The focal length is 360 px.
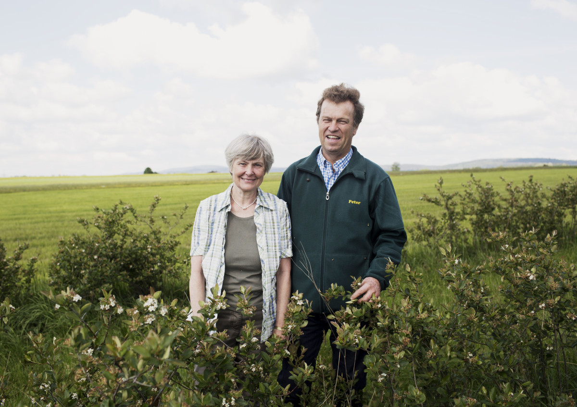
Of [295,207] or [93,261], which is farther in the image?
[93,261]

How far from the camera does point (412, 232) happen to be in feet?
26.5

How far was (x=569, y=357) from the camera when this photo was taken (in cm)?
361

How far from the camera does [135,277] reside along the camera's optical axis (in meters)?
5.95

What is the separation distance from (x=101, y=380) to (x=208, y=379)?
0.58 m

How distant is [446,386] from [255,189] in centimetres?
202

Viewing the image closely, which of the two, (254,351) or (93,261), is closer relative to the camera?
(254,351)

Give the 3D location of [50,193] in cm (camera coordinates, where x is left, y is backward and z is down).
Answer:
(2330, -3522, -94)

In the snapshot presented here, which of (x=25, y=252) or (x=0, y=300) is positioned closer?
(x=0, y=300)

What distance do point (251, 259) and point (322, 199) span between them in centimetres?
82

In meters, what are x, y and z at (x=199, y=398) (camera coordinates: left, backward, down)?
(0.41, -1.64, 0.89)

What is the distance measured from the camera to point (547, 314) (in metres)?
3.30

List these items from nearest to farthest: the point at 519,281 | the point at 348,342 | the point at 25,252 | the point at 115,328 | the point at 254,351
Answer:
the point at 348,342
the point at 519,281
the point at 254,351
the point at 115,328
the point at 25,252

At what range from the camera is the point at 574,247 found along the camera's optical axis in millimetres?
7480

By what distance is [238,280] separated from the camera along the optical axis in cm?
297

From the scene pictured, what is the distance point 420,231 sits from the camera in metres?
8.05

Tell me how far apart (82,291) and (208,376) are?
4.49 metres

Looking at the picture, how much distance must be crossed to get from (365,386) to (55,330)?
4260mm

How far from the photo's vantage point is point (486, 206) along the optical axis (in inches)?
300

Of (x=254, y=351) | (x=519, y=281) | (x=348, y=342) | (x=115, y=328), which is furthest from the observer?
(x=115, y=328)

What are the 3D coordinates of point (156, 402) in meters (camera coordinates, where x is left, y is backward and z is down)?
(0.65, -1.78, 0.99)

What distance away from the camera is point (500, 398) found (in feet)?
6.70

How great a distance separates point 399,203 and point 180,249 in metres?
14.8
